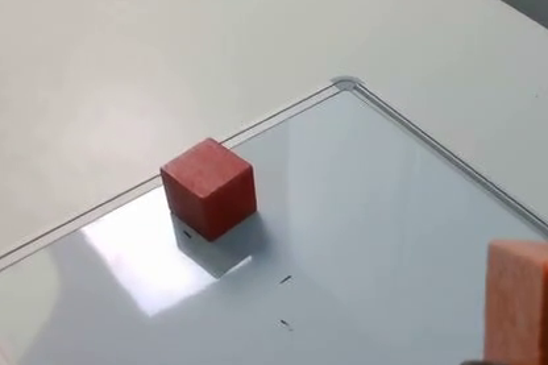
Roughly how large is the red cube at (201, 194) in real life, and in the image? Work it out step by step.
Physical size ≈ 7.3 cm
Endpoints: (174, 213), (248, 162)
Apparent size = sqrt((248 - 174)^2 + (213 - 162)^2) = 90 px
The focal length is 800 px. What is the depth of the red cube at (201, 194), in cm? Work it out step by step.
Distance = focal length * physical size / apparent size = 800 * 7.3 / 90 = 64.9 cm
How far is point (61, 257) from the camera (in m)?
0.603
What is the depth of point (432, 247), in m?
0.632
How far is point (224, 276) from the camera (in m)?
0.599
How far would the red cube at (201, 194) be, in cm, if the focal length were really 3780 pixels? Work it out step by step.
Distance = focal length * physical size / apparent size = 3780 * 7.3 / 90 = 306.6 cm
